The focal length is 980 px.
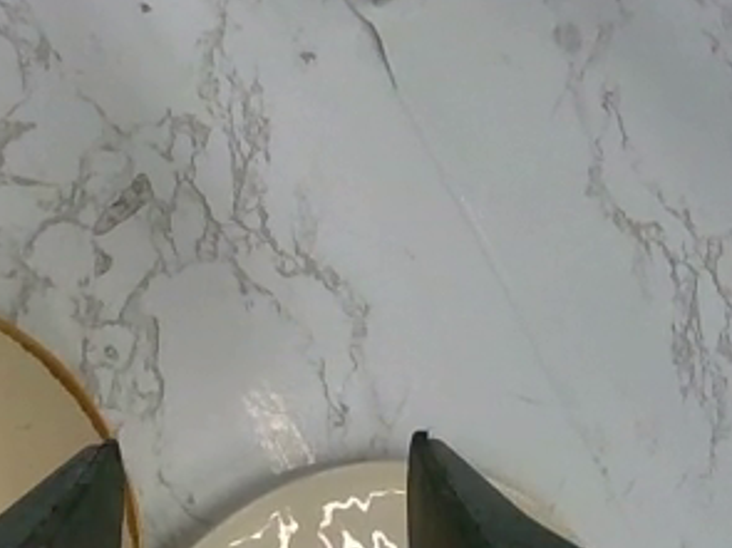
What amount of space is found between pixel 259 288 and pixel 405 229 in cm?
6.1

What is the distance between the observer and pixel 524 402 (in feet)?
1.223

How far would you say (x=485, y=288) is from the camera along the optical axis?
0.374m

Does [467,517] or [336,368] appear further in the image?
[336,368]

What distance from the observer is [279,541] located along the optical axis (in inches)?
12.71

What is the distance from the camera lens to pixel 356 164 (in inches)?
14.30

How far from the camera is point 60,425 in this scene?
28.7 centimetres

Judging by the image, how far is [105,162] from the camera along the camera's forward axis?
1.077 feet

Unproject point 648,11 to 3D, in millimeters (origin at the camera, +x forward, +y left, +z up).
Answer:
(425, -117, 109)

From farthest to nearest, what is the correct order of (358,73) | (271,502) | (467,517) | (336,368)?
(358,73) > (336,368) > (271,502) > (467,517)

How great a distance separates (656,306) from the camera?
0.403 metres

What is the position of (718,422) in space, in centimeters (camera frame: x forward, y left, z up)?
(40.4, -14.2, -6.1)

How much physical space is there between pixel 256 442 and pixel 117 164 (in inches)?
4.20

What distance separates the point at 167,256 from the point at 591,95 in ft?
0.615

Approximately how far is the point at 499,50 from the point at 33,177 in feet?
0.616

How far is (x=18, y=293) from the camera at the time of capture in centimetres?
31.0

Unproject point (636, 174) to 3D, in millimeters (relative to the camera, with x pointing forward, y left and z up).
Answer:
(409, -108, 40)

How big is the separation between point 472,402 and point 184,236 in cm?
12.3

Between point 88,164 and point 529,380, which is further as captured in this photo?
point 529,380

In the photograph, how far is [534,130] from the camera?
0.395 metres

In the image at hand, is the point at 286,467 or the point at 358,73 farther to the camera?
the point at 358,73

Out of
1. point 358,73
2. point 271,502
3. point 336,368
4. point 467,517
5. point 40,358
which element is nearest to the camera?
point 467,517

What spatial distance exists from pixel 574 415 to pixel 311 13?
0.181 meters
